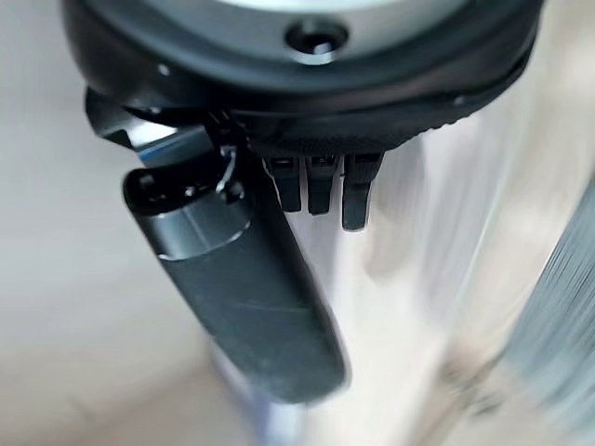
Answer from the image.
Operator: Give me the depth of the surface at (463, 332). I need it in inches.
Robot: 6.1
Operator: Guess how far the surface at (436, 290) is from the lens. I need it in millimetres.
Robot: 150
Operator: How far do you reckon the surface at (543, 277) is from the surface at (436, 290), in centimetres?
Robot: 4.5
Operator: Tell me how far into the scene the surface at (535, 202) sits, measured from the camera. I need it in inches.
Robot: 4.5
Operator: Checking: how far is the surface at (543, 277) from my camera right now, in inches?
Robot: 5.0
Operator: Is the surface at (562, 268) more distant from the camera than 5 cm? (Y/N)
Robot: Y.
